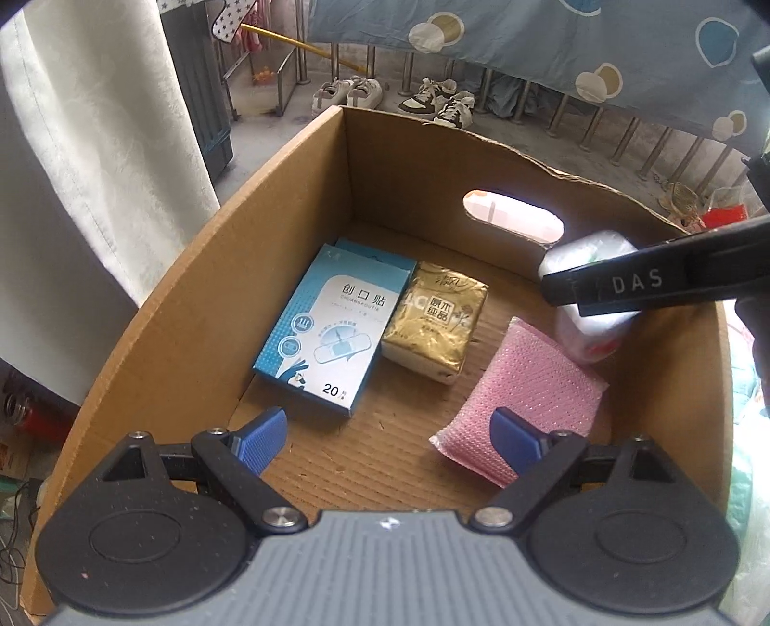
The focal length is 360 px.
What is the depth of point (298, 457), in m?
0.222
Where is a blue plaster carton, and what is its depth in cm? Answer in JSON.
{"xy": [332, 322], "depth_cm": 23.6}
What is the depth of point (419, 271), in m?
0.257
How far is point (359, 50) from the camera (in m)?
1.062
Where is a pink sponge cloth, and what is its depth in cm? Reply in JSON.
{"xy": [534, 390], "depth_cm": 21.8}
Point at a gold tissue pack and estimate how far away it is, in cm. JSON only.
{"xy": [435, 324], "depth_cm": 23.8}
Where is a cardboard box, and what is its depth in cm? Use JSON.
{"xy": [202, 270], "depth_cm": 15.8}
